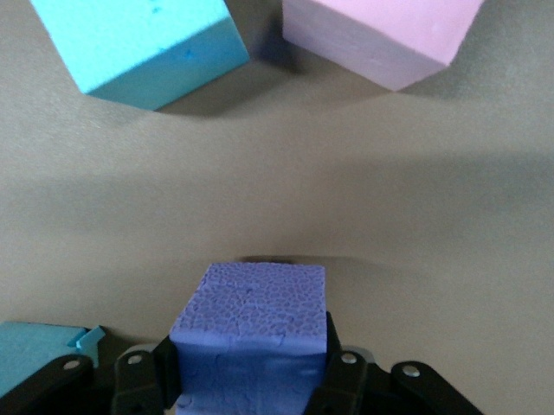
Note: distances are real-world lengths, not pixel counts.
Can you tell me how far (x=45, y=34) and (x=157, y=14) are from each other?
10.2cm

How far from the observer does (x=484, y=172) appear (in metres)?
0.18

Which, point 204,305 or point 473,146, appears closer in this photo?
point 204,305

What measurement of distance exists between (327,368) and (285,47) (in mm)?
148

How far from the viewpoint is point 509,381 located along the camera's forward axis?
20.2 centimetres

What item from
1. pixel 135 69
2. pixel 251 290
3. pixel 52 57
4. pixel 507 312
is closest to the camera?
pixel 135 69

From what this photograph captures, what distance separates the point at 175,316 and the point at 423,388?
0.15 meters

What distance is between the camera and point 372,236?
0.612ft

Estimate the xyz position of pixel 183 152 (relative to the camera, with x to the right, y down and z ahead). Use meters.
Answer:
(-0.051, -0.031, 0.180)

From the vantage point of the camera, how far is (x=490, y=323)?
7.67 inches

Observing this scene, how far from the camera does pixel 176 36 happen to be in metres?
0.11

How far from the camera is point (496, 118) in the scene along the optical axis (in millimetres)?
172

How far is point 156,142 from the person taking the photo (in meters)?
0.18

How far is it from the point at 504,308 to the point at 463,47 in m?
0.15

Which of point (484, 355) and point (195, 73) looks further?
point (484, 355)

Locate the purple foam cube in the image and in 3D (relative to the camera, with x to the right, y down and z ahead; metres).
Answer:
(252, 324), at (-0.010, 0.040, 0.119)

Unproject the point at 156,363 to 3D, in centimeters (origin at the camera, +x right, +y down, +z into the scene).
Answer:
(-4.1, 5.1, 11.1)

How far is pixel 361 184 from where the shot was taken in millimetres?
181
